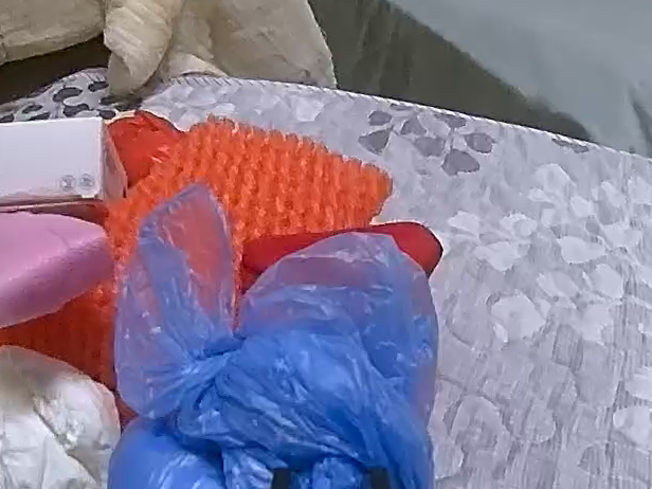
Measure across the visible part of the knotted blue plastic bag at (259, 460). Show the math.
Real size: about 7.2 cm
Opposite edges: (114, 453), (433, 469)
Size in pixels = sqrt((433 - 114)^2 + (469 - 453)^2) = 319 px
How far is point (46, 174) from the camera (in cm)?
20.6
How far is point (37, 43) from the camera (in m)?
0.508
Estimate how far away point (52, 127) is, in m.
0.207
